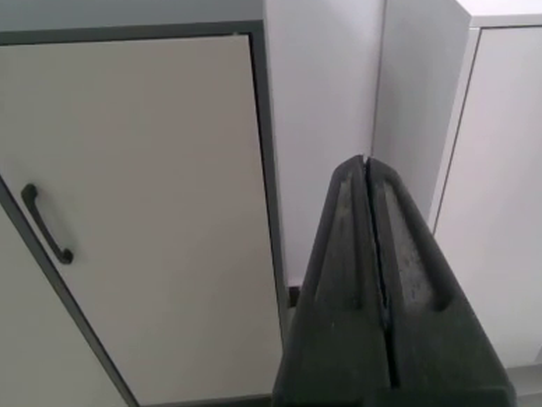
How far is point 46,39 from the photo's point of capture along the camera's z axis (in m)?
0.357

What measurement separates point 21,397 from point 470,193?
2.327ft

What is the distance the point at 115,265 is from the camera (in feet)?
1.725

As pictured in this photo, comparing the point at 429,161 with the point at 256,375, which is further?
the point at 256,375

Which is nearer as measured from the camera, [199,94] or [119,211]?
[199,94]

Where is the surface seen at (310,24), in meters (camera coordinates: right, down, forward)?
(0.055, -0.249, 0.630)

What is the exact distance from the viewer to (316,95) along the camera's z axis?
709 mm

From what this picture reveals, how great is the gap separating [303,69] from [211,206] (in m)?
0.312

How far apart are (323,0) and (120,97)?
347 mm

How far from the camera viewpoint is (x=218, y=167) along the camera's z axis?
0.429 m

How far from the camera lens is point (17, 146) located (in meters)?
0.421

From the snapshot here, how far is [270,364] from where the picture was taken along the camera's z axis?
0.690 metres

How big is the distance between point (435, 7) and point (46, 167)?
387 millimetres

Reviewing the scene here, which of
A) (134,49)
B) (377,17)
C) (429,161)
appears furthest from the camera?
(377,17)

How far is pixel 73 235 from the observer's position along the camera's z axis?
0.495 meters

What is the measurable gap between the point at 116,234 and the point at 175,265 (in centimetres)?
7.2

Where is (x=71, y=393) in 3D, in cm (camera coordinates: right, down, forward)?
(-29.5, 28.4, 73.1)

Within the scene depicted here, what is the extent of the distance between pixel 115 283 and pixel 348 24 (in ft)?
1.479

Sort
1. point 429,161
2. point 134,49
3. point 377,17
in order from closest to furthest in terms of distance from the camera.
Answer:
point 134,49, point 429,161, point 377,17

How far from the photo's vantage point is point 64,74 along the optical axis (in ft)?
1.227

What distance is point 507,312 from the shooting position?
0.643 metres

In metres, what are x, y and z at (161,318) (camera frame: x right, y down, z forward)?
(-0.135, 0.143, 0.598)
